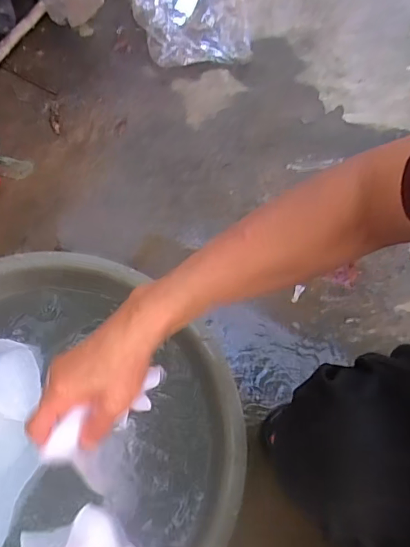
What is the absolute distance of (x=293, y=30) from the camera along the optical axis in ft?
3.786

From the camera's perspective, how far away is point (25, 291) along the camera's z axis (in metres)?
0.626

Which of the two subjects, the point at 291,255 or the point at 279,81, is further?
the point at 279,81

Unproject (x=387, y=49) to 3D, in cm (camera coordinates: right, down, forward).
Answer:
(37.9, -47.1, 112.3)

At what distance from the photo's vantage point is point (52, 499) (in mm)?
492

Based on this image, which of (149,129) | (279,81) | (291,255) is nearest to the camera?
(291,255)

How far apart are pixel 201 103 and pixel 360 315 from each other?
56.2cm

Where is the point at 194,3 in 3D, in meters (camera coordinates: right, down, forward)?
(-0.038, -0.563, 1.046)

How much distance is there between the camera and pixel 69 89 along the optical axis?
3.407 ft

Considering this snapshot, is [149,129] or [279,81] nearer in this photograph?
[149,129]

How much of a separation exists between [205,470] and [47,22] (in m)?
1.099

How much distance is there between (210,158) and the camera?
97.9cm

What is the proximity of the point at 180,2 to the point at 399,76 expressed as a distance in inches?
19.68

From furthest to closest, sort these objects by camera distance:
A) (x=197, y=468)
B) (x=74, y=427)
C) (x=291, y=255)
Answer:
(x=197, y=468)
(x=291, y=255)
(x=74, y=427)

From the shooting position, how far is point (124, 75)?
107.0 centimetres

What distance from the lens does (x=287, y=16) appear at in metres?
1.176

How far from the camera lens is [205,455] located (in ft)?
1.810

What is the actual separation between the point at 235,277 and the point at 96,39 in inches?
37.16

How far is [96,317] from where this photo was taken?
2.062 feet

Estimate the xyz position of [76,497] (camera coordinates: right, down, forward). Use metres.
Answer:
(-0.160, 0.281, 0.504)

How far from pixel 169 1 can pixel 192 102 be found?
0.219 meters

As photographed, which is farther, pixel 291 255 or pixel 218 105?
pixel 218 105

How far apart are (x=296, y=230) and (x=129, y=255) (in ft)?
1.733
